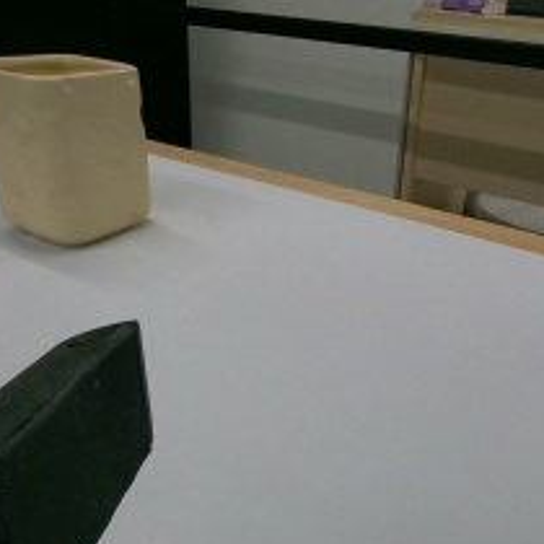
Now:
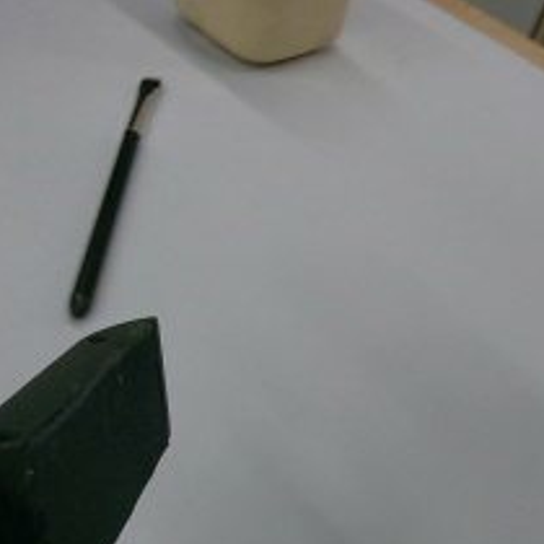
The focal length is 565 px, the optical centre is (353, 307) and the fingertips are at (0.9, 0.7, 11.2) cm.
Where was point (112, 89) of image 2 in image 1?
out of view
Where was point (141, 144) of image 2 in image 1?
out of view
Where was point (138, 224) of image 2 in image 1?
out of view
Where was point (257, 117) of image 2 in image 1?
[73, 281]
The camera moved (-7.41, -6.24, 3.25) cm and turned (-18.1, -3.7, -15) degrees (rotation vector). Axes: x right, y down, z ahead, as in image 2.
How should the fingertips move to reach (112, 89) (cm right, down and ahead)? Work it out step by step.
Same point in image 1: out of view, so can't triangulate
Estimated depth ≈ 27.0 cm
Right of the camera = (x - centre x) * depth / focal length = (112 - 353) * 27.0 / 565 = -11.5 cm
Down from the camera = (y - centre y) * depth / focal length = (89 - 307) * 27.0 / 565 = -10.4 cm
From the fingertips = (right, down, depth) - fingertips = (-11.5, -10.4, 27.0) - (0.9, 0.7, 11.2) = (-12.4, -11.1, 15.8) cm
Between the fingers? no
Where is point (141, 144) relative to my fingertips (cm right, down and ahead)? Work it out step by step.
Same point in image 1: out of view, so can't triangulate
Estimated depth ≈ 24.8 cm
Right of the camera = (x - centre x) * depth / focal length = (141 - 353) * 24.8 / 565 = -9.3 cm
Down from the camera = (y - centre y) * depth / focal length = (144 - 307) * 24.8 / 565 = -7.2 cm
From the fingertips = (right, down, depth) - fingertips = (-9.3, -7.2, 24.8) - (0.9, 0.7, 11.2) = (-10.2, -7.9, 13.6) cm
Between the fingers? no
